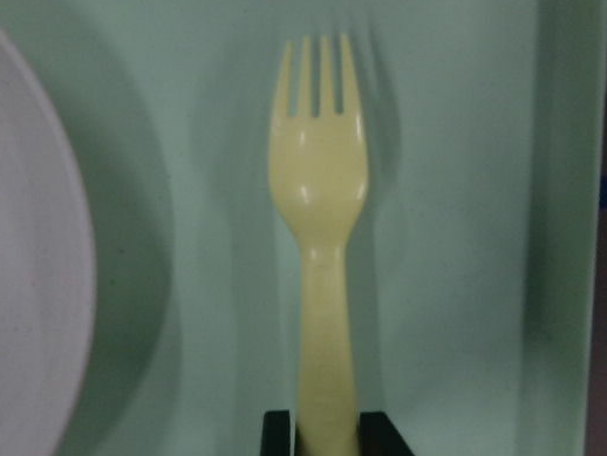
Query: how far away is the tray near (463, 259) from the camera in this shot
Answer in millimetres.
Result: 166 mm
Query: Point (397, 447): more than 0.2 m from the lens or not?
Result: No
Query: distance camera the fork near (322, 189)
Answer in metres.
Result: 0.159 m
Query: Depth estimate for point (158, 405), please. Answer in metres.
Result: 0.168 m
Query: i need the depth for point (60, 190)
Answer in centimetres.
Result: 15.2 cm
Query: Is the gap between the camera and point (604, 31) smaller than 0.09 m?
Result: No
